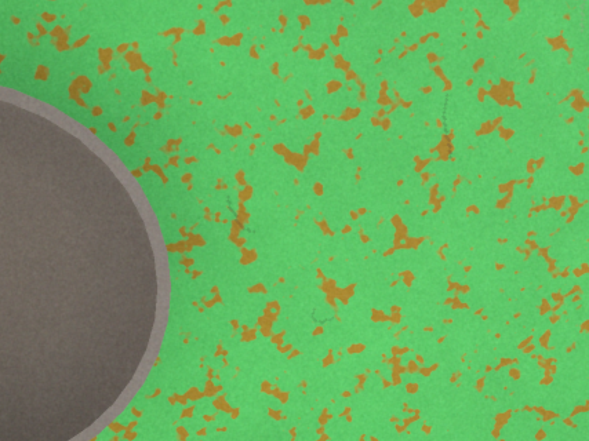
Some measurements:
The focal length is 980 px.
- distance camera to the surface at (548, 371): 27 cm
- the surface at (100, 374) depth (from camera): 23 cm
- the surface at (104, 269) distance from viewpoint: 23 cm
- the surface at (418, 427) camera depth: 27 cm
- distance from camera to the surface at (402, 245): 25 cm
- lens-to-surface at (57, 80) distance: 22 cm
- the surface at (432, 86) depth estimate: 24 cm
- the surface at (548, 371)–the surface at (100, 374) distance: 12 cm
